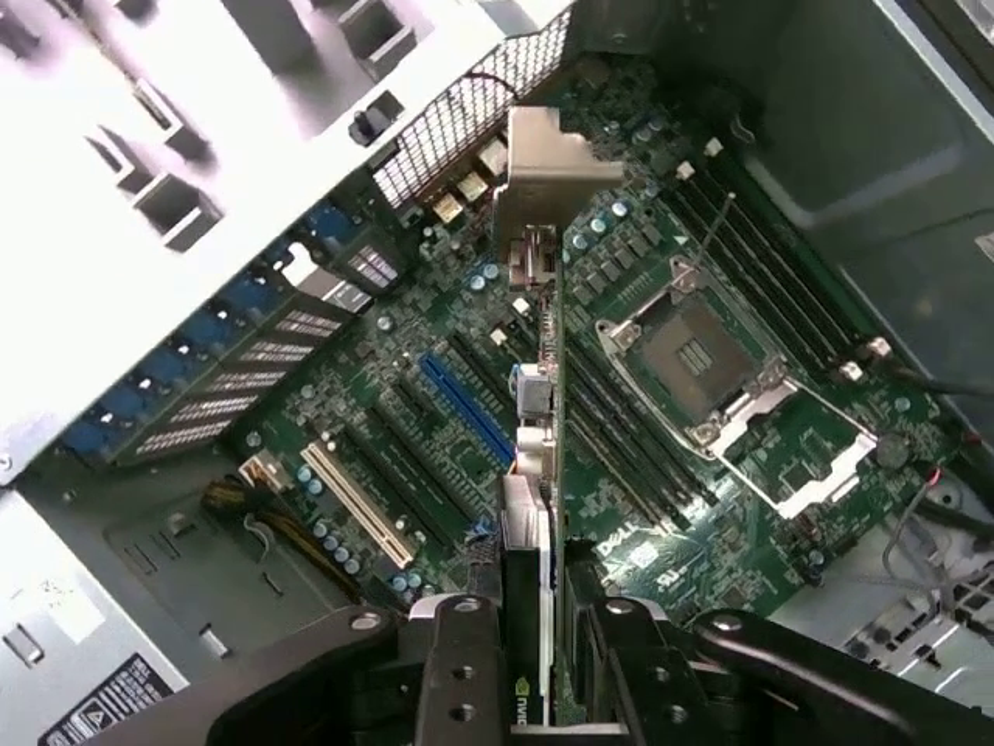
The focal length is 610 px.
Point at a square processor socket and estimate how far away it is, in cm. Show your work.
Pixel: (691, 353)
Opposite edges: (664, 322), (729, 397)
Apparent span = sqrt((729 - 664)**2 + (397 - 322)**2) = 99 px
Real span ~ 5.6 cm
Depth = focal length * real span / apparent span = 610 * 5.6 / 99 = 34.5 cm
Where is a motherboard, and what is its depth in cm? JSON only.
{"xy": [743, 439], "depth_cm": 34.5}
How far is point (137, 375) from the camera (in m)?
0.233
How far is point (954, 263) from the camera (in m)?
0.266
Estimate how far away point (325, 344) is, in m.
0.346
